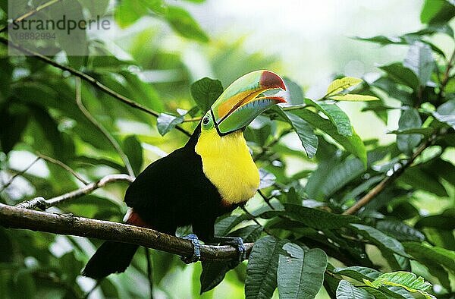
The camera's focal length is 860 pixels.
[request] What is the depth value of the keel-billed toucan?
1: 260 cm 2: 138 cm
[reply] 2: 138 cm
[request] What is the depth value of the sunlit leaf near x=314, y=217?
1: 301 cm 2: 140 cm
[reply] 2: 140 cm
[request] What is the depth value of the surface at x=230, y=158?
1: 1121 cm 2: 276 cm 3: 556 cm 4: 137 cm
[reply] 4: 137 cm
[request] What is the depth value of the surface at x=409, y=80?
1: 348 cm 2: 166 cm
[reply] 2: 166 cm
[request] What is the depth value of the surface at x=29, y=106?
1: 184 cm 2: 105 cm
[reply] 1: 184 cm
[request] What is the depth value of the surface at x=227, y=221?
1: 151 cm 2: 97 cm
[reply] 1: 151 cm
